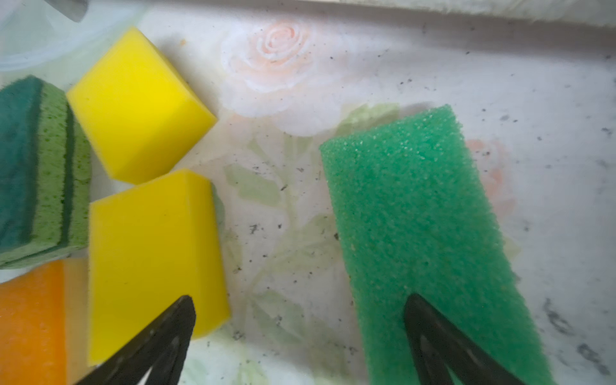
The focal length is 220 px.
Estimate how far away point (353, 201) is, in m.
0.106
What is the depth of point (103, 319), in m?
0.118
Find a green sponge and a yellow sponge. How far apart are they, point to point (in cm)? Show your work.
Green sponge: at (422, 241), depth ≈ 9.7 cm
Yellow sponge: at (144, 118), depth ≈ 13.5 cm
Difference across the image ≈ 16.4 cm
Depth difference = 13.5 − 9.7 = 3.8 cm
Total distance = √(difference across the image² + depth difference²) = √(16.4² + 3.8²) = 16.8 cm
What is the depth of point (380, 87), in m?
0.139
